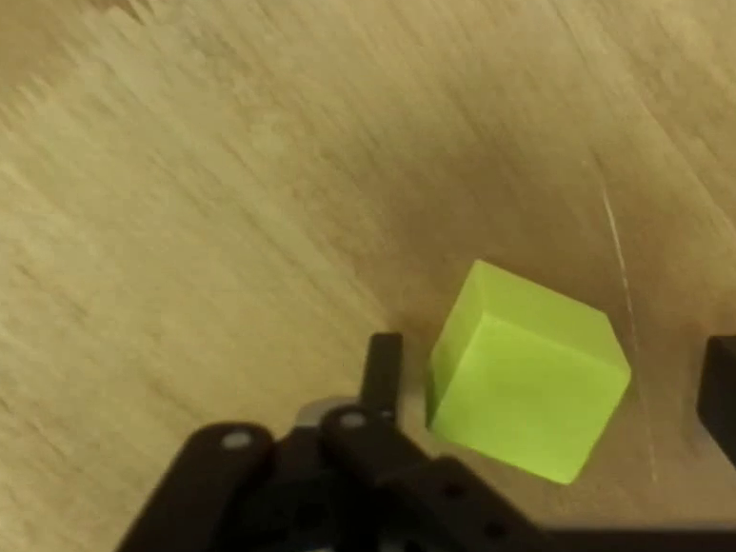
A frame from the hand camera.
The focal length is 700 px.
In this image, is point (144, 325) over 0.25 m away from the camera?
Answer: no
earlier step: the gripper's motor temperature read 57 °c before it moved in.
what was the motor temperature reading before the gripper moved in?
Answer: 57 °c
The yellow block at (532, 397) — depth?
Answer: It's 0.137 m away.
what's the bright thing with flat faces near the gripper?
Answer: a yellow-green cube
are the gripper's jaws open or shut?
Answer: the jaws are open.
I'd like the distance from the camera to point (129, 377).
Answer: About 0.169 m.
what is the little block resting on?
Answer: it's resting on a wooden surface.
